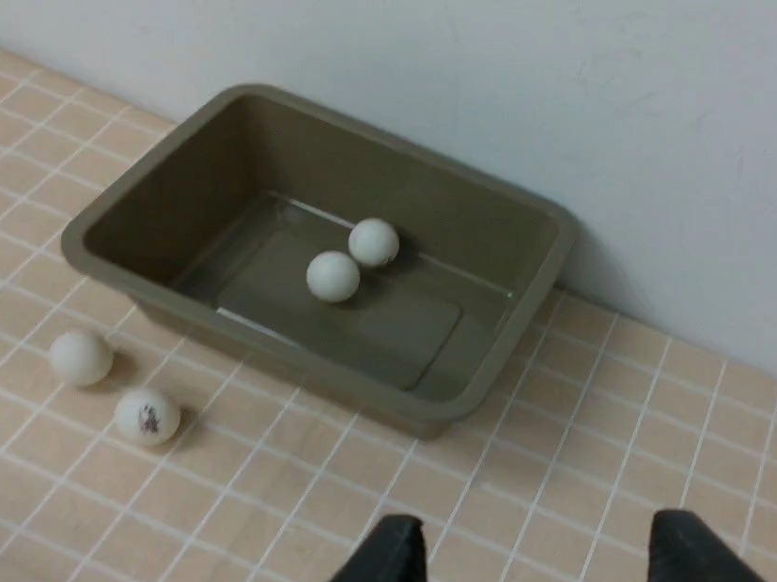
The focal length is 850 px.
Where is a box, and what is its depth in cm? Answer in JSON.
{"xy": [445, 408], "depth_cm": 52.3}
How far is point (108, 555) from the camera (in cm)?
52.9
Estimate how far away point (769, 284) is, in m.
0.630
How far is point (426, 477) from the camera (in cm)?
59.3
